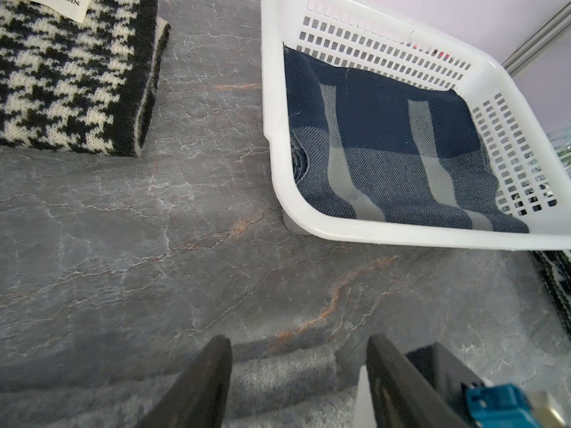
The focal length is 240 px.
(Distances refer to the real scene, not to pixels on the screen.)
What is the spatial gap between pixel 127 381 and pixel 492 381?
0.35 meters

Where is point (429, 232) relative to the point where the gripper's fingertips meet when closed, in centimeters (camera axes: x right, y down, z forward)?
(9.8, -3.7, 7.0)

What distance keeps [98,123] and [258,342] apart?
0.21 metres

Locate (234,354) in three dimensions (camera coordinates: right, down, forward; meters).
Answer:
(-0.040, 0.105, 0.194)

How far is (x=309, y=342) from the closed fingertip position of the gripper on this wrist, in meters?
0.13

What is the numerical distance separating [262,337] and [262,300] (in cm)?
2.8

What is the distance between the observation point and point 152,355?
17.9 cm

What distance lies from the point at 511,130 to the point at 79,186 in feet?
1.61

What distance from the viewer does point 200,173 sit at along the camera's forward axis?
0.24 meters

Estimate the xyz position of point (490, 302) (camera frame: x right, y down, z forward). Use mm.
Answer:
(263, 107, 299)

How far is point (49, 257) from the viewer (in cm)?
18.1

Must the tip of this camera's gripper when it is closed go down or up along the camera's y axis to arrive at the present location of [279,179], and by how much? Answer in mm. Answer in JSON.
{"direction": "up", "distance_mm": 68}

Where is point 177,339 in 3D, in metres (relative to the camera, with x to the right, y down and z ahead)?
(-0.082, 0.089, 0.187)

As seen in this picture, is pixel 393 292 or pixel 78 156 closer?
pixel 78 156

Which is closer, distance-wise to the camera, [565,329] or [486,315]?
[486,315]

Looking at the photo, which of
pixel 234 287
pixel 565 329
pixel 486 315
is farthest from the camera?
pixel 565 329

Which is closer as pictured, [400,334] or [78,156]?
[78,156]

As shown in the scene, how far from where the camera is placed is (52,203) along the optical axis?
0.19 meters

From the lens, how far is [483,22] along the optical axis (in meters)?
0.50

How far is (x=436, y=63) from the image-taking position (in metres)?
0.32

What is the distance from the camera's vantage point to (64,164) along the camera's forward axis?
0.679ft

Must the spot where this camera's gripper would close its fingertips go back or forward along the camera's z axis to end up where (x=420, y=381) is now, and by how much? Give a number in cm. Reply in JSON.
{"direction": "back", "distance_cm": 2.7}

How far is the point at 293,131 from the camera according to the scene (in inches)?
9.07

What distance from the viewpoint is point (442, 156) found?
1.056 ft

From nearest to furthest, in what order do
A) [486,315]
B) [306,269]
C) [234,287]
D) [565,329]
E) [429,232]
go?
1. [429,232]
2. [234,287]
3. [306,269]
4. [486,315]
5. [565,329]

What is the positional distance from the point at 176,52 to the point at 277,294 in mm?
286

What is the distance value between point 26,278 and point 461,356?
0.40 meters
